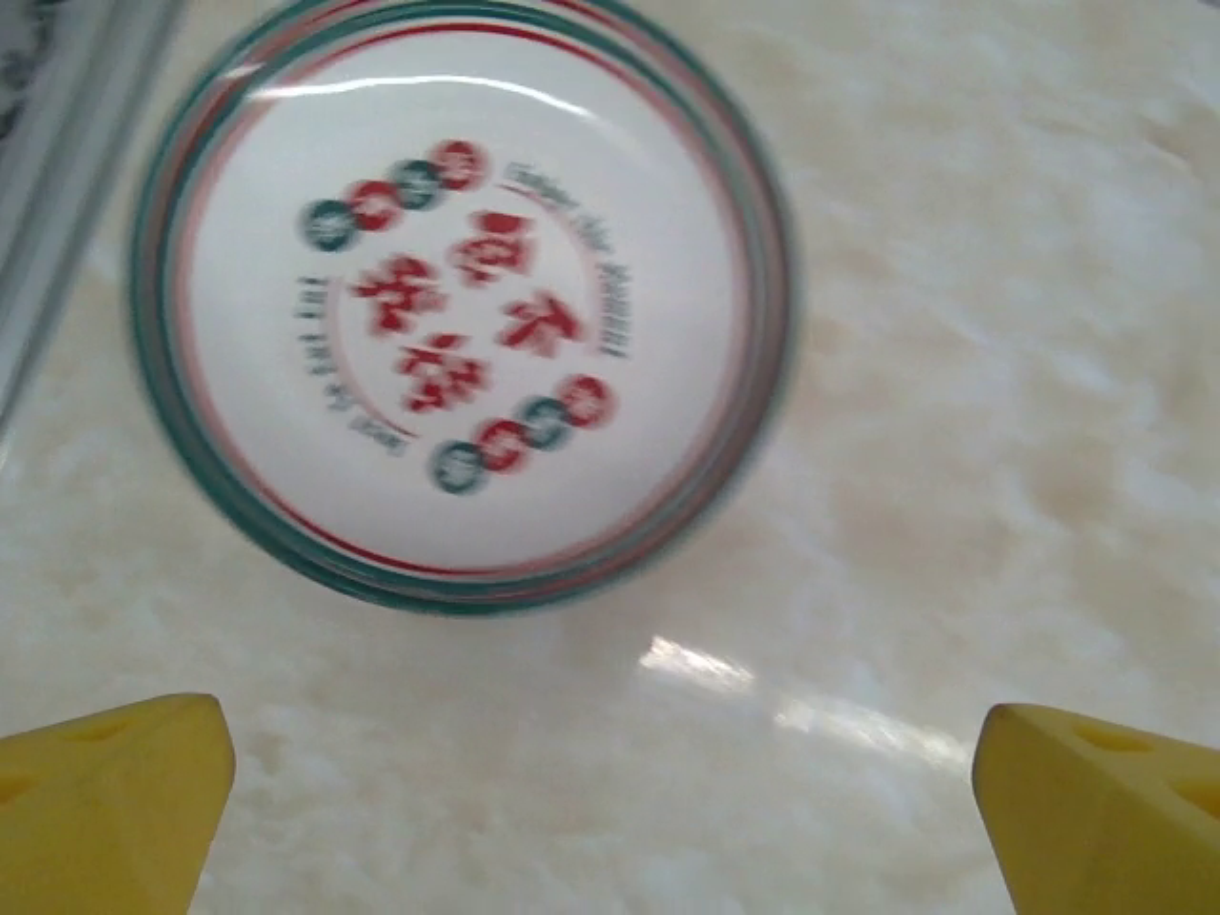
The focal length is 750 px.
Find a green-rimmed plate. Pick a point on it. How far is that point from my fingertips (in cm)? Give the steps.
Where the fingertips would meet: at (603, 737), depth ~ 9.4 cm
Green-rimmed plate: at (460, 305), depth ~ 23.4 cm
Ahead = object depth - fingertip depth = 23.4 - 9.4 = 14.0 cm
Right of the fingertips ~ -4.4 cm
Down from the fingertips ~ -8.4 cm
Total distance = sqrt(ahead**2 + right**2 + down**2) = sqrt(14.0**2 + (-4.4)**2 + (-8.4)**2) = 16.9 cm
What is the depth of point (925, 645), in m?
0.262
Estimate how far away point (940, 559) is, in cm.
26.5
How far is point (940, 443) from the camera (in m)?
0.268
